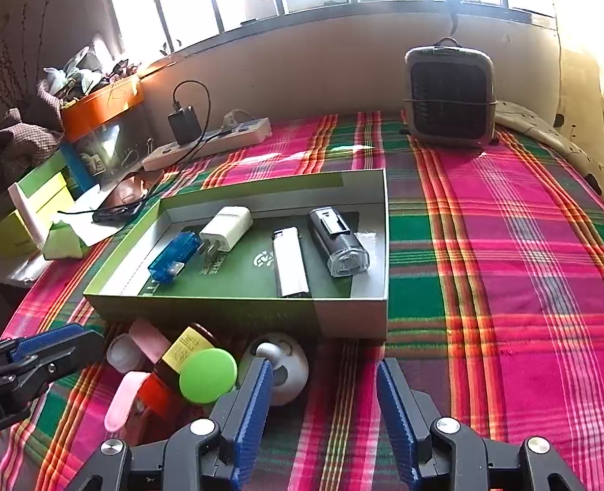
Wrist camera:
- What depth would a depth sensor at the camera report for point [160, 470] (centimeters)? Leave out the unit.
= 5.9
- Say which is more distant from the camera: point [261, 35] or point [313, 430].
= point [261, 35]
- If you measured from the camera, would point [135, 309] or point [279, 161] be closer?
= point [135, 309]
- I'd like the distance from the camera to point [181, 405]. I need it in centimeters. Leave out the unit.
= 15.1
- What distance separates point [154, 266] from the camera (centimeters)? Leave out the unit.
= 26.0
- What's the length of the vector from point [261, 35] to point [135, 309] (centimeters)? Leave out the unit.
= 57.5
